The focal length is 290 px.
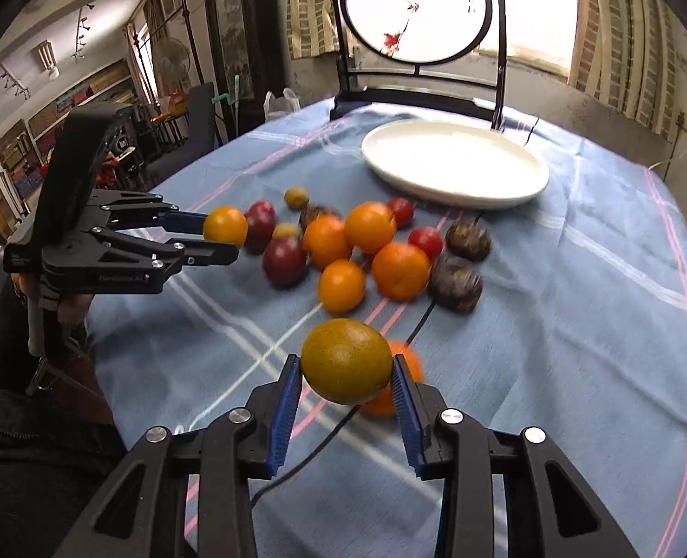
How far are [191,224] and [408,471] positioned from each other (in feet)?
0.783

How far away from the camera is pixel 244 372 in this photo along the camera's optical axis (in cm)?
18.7

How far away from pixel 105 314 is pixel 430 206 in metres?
0.381

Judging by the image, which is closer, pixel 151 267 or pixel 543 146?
pixel 151 267

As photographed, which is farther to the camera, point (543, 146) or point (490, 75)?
point (490, 75)

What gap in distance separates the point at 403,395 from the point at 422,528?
100 millimetres

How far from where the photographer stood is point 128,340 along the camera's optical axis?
209mm

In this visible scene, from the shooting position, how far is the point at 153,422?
0.516ft

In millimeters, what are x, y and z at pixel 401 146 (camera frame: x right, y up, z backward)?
(87, 202, -397)

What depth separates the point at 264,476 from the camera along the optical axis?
5.9cm

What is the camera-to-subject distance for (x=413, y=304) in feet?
0.714

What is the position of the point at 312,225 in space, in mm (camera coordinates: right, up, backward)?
(-26, 45, -238)

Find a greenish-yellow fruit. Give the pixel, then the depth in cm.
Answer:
[348, 362], 10.2 cm

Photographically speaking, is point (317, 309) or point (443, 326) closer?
point (443, 326)

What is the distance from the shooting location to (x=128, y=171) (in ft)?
8.339

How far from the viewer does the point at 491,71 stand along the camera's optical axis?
0.812 metres

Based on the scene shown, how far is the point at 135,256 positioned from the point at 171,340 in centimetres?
10.5

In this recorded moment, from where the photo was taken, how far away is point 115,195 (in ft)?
0.578
